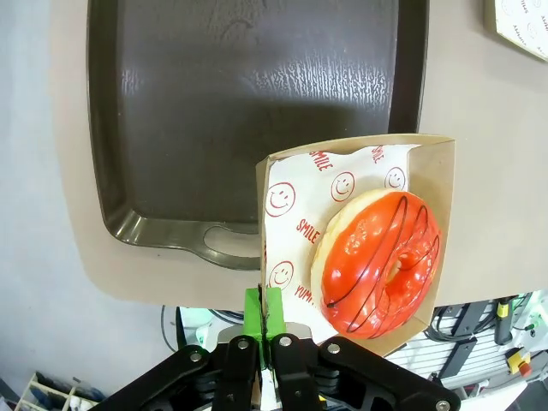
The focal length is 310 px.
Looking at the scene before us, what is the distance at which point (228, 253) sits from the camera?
0.956 feet

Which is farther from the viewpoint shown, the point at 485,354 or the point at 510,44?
the point at 485,354

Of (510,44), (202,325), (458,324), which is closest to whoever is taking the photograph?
(510,44)

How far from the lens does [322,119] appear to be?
261 millimetres

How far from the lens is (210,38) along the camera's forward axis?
0.229 meters

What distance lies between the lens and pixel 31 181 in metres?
1.249

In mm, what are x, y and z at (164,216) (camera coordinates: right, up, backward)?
(-111, -7, -302)

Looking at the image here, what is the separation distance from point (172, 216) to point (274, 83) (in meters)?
0.162

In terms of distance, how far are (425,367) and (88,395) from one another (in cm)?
286.8

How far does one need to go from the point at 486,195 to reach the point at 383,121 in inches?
6.42

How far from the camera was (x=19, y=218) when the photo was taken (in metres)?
1.338

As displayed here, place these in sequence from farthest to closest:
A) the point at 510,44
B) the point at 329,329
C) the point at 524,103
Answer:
1. the point at 524,103
2. the point at 510,44
3. the point at 329,329

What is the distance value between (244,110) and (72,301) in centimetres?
194.4

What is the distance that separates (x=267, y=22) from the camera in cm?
22.5

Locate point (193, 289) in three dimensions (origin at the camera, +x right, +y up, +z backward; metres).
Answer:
(-0.093, -0.094, -0.345)

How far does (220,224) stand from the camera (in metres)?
0.305

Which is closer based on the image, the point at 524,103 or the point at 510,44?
the point at 510,44

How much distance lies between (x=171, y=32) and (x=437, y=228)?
0.255 meters

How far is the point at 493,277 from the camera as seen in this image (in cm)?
35.2

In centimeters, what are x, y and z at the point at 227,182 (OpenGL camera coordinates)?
(-4.3, 2.5, -28.6)

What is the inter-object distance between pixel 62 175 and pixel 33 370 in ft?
10.381

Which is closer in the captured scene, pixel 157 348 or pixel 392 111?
pixel 392 111

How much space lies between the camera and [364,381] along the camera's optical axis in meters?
0.082
